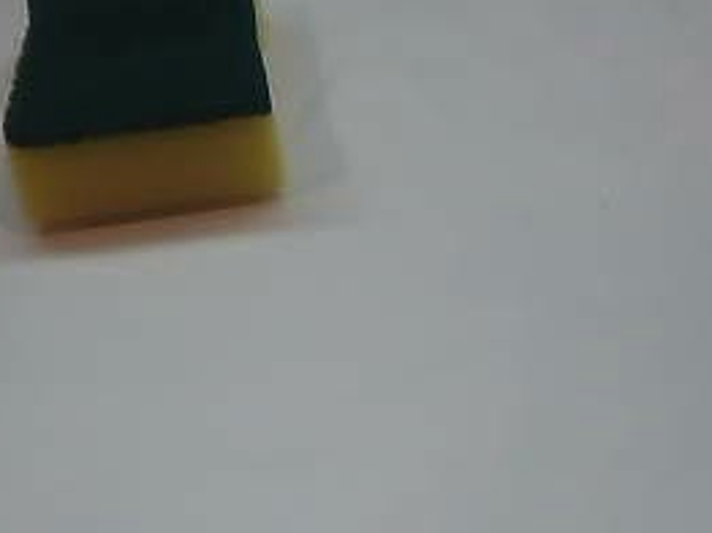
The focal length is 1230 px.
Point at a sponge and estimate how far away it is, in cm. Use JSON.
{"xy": [142, 99], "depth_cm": 32.1}
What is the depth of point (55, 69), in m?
0.337
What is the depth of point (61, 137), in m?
0.313
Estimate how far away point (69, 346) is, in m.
0.296
